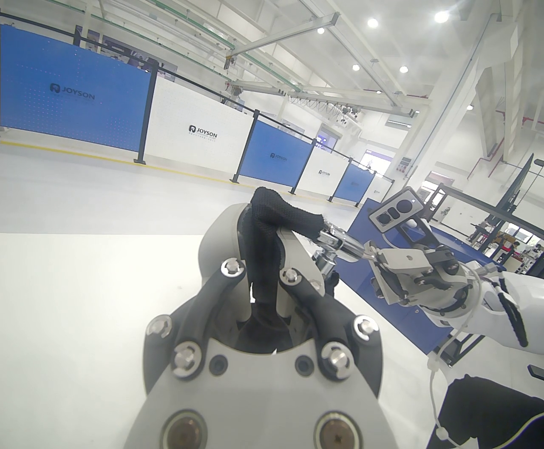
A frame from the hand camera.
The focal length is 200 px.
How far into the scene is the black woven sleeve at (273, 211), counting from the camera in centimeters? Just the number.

12

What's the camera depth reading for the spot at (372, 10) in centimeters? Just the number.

326

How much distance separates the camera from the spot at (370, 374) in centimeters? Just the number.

6

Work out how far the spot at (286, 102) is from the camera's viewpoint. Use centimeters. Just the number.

618

